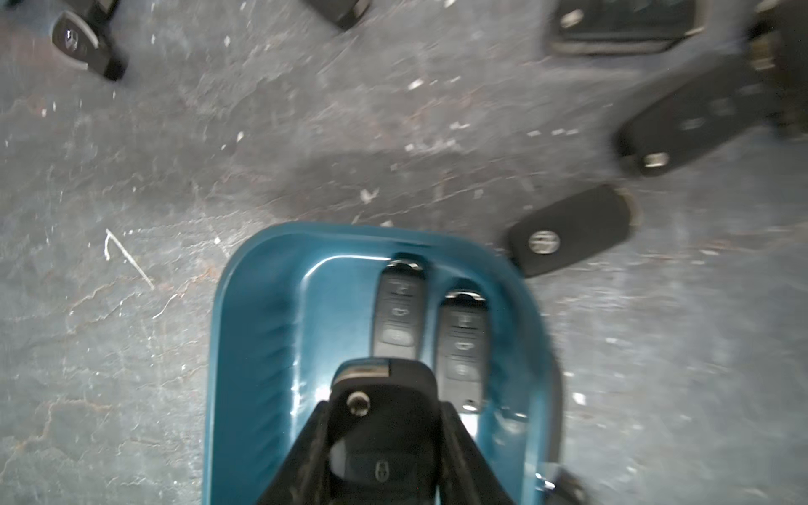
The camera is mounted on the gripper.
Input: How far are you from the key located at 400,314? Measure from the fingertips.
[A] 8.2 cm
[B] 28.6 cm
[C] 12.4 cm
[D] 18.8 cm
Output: A
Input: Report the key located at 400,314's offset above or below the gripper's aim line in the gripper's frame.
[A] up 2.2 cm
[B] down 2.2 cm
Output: B
